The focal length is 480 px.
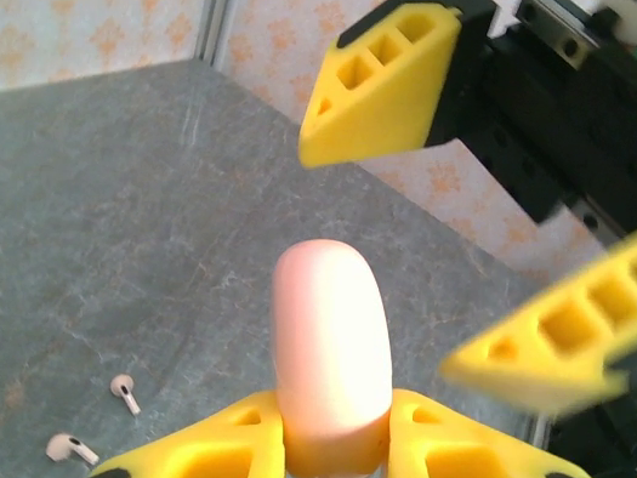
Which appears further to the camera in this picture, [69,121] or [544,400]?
[69,121]

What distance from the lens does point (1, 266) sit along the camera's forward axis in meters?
0.41

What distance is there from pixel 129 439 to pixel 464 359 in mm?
309

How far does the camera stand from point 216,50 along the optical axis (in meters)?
0.85

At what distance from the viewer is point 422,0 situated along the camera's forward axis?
0.15 metres

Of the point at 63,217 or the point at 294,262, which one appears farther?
the point at 63,217

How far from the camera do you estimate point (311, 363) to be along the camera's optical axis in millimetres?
76

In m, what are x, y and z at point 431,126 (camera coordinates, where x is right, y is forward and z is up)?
(0.044, 0.183, 0.043)

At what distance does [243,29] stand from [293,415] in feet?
2.81

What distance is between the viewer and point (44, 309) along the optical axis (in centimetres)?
39.2

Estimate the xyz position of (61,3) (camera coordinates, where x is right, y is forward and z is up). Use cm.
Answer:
(-32.3, 60.3, 29.6)

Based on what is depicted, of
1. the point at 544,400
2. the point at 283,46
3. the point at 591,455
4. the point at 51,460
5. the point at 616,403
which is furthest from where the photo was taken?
the point at 283,46

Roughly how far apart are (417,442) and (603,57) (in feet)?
0.40

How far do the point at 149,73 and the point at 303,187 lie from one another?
0.31 metres

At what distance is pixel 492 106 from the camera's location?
0.18m

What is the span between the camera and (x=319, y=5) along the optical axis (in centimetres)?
74.3

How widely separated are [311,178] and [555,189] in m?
0.53

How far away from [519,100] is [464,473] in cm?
13.8

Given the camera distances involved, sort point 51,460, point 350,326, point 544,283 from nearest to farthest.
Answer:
point 350,326, point 51,460, point 544,283

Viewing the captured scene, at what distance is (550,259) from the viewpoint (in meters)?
0.72

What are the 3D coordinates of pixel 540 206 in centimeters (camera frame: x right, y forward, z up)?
(8.2, 17.3, 1.2)

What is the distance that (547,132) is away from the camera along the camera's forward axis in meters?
0.16
